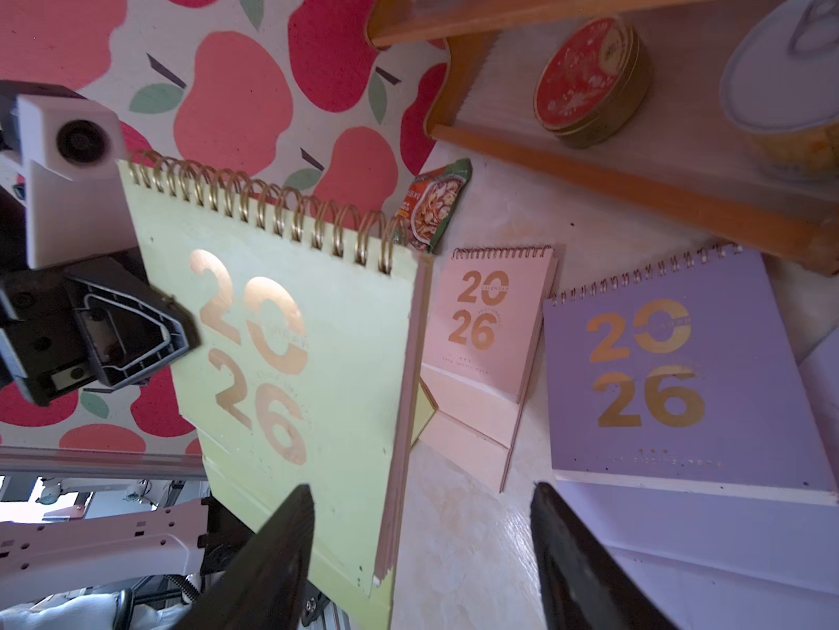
Report fingertip-to-lilac calendar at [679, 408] range. 213mm
Which way must you shift to be aligned with the red-lidded tin at [595, 75]: left or right? right
With 100mm more along my pointing direction, would I still be short of the red-lidded tin at [595, 75]? Reply YES or NO. YES
